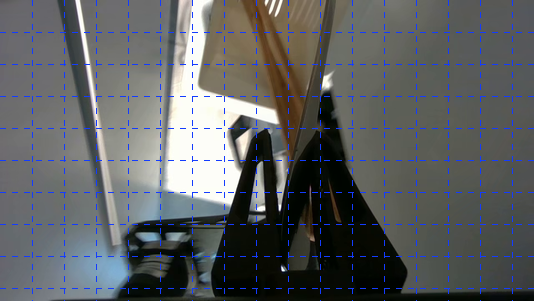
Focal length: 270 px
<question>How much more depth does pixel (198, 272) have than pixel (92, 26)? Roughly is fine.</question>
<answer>Roughly 91 millimetres</answer>
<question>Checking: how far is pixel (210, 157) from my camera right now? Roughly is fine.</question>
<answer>Roughly 1103 millimetres</answer>
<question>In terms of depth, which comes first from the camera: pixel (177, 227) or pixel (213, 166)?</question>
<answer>Pixel (177, 227)</answer>
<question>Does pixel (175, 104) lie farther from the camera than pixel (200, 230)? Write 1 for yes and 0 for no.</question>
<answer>1</answer>
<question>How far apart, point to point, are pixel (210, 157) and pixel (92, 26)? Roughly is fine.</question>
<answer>Roughly 775 millimetres</answer>
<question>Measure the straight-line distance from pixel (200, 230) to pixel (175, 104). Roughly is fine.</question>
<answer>Roughly 628 millimetres</answer>
